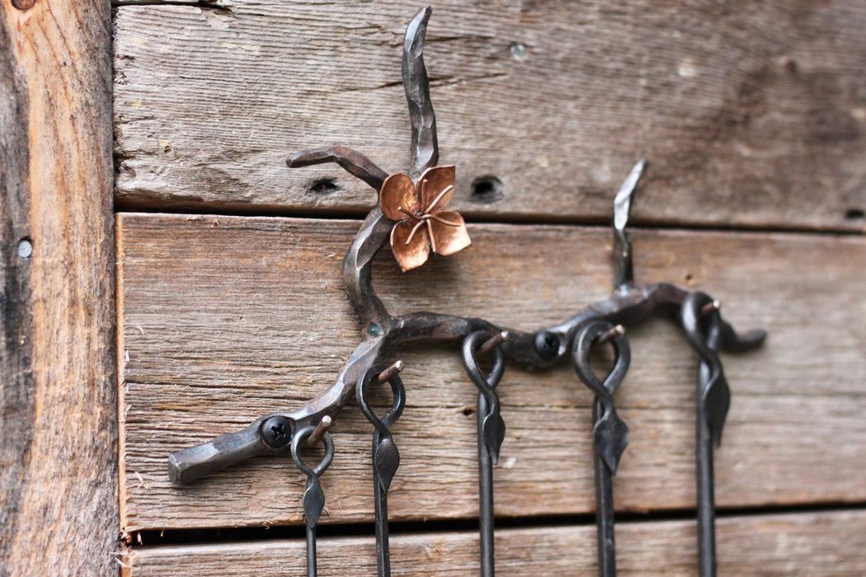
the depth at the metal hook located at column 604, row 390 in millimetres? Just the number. 499
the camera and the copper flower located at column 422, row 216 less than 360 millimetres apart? no
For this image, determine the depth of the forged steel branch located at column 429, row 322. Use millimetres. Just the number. 483
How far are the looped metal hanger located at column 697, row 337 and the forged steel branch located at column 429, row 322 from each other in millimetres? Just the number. 116
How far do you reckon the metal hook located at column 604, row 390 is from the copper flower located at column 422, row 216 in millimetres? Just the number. 103
